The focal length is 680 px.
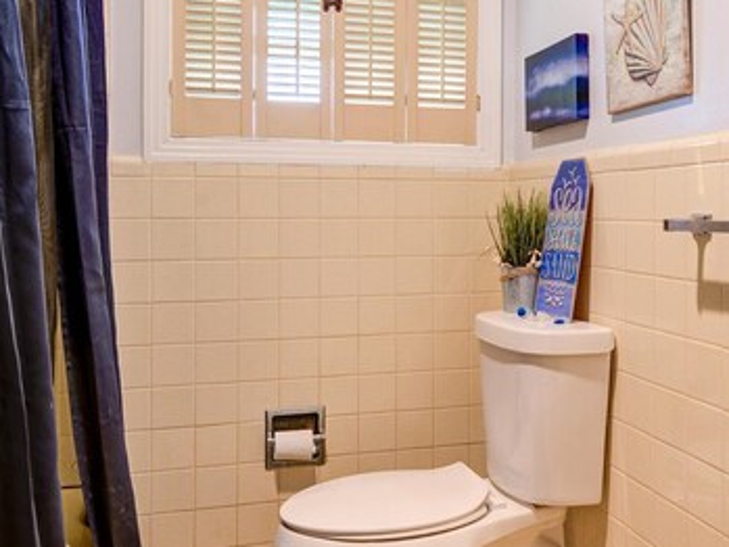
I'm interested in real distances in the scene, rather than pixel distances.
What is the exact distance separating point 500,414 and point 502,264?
1.27 ft

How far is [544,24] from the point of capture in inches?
72.5

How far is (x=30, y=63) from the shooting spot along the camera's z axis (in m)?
1.20

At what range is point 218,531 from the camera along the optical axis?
77.4 inches

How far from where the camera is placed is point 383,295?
201 centimetres

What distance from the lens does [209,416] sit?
6.37ft

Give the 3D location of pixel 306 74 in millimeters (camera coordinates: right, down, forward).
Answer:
(-164, -578, 1959)

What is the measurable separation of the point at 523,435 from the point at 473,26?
1.24m

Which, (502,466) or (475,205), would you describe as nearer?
(502,466)

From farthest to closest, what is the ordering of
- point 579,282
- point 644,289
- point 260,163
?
point 260,163 > point 579,282 > point 644,289

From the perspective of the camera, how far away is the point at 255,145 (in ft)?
6.39

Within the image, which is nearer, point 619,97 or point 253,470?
point 619,97

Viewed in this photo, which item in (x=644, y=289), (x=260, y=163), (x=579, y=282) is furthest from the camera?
(x=260, y=163)

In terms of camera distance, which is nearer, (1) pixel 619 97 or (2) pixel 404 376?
(1) pixel 619 97

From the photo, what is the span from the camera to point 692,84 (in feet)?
4.02

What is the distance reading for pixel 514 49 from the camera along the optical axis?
80.1 inches

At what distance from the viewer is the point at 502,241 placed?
1836mm

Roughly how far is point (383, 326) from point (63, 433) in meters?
0.86

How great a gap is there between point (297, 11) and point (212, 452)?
1261 millimetres

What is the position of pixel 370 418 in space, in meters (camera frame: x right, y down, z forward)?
(0.02, 0.42, 2.02)

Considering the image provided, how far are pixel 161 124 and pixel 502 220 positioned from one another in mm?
964

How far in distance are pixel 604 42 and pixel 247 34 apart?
98 cm

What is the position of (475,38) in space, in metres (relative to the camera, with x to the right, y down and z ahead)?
(0.34, -0.73, 2.04)
